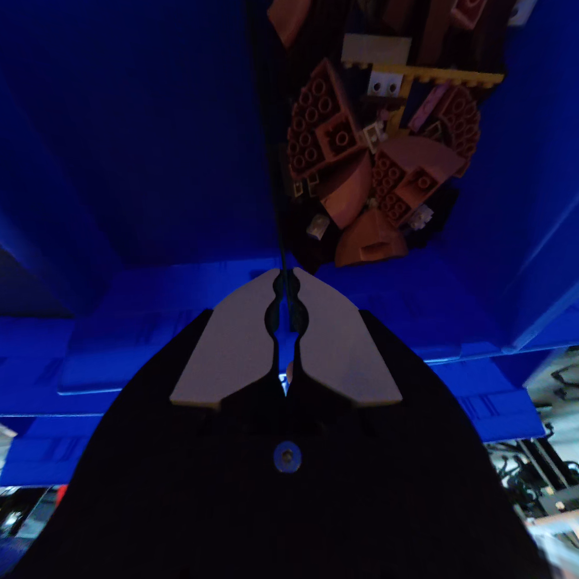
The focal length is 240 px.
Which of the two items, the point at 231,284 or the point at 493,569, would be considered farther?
the point at 231,284

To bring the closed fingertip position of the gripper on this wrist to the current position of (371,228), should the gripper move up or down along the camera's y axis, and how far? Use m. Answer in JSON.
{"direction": "up", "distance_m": 0.031}

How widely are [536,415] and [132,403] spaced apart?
439 mm

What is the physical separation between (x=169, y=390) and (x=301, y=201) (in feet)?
0.46

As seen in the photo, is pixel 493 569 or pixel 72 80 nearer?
pixel 493 569

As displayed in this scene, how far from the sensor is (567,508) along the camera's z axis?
1.59 m

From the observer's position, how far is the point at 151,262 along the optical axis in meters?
0.21

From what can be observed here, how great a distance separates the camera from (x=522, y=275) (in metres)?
0.14

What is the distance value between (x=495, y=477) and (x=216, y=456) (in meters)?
0.06

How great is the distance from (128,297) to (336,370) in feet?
0.58

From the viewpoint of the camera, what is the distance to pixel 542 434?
0.955 ft

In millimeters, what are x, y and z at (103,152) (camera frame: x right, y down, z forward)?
(-117, -86, 153)

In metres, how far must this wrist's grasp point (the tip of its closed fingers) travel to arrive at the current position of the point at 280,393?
0.07

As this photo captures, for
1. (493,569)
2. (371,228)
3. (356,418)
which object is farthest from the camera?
(371,228)

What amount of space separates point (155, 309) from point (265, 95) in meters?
0.15

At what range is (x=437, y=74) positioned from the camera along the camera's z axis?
4.82 inches

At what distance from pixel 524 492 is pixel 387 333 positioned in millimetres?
3632

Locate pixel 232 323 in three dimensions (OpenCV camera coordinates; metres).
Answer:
(-0.021, 0.012, 0.088)

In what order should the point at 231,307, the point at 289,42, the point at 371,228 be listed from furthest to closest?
1. the point at 371,228
2. the point at 289,42
3. the point at 231,307

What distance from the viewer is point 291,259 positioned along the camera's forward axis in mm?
194

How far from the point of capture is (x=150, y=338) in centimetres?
16.0

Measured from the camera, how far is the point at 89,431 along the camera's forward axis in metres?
0.34

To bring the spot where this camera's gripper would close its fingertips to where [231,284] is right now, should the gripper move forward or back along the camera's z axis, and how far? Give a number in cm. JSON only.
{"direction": "forward", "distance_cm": 4.2}

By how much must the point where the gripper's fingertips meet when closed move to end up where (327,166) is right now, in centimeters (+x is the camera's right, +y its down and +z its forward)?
(2.5, -6.4, 0.5)

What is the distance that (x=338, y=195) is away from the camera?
0.15 meters

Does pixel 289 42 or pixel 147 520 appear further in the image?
pixel 289 42

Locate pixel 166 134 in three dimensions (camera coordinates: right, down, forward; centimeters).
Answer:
(-7.6, -9.5, 15.0)
